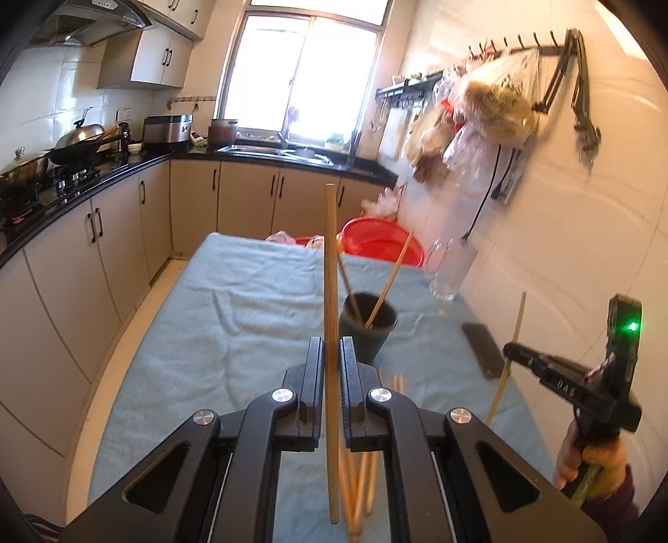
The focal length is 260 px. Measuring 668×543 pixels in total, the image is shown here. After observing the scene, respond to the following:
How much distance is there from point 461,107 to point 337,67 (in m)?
1.543

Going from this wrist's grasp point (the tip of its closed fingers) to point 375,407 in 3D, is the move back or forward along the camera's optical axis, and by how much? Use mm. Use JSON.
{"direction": "back", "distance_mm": 57}

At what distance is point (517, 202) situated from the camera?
0.587 meters

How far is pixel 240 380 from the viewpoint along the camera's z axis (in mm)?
319

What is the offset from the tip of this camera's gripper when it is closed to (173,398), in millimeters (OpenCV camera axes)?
(-205, 120, 130)

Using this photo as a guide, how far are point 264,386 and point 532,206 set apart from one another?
764 millimetres

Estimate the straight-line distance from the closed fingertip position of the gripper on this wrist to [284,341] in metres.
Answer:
0.290

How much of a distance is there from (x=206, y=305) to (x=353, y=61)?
211.1 centimetres

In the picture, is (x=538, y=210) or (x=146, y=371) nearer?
(x=146, y=371)

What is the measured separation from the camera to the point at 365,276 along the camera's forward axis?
2.072ft

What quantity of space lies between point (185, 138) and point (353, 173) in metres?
1.125

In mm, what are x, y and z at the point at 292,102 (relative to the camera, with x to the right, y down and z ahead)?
(-306, -1383, 1657)

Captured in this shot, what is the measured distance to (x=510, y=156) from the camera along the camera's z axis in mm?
591

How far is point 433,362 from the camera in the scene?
0.436m

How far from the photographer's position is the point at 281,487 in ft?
0.693

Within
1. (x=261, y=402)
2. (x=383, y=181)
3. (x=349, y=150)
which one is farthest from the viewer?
(x=349, y=150)

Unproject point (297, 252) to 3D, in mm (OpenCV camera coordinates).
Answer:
(-88, -67, 645)

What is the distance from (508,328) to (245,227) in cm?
152.3

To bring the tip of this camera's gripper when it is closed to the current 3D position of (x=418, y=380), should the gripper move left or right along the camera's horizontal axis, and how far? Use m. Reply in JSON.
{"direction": "right", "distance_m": 0.146}

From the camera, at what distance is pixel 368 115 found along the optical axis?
5.489 ft

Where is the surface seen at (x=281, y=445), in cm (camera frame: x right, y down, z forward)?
(-1.5, 5.0, 6.5)

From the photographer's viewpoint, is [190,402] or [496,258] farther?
[496,258]

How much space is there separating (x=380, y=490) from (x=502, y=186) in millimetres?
830

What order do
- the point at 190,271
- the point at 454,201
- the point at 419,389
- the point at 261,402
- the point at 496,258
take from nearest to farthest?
the point at 261,402 → the point at 419,389 → the point at 190,271 → the point at 496,258 → the point at 454,201

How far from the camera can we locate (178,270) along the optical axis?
5.069 feet

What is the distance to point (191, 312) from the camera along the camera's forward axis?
0.391 metres

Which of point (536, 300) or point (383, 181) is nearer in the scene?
point (536, 300)
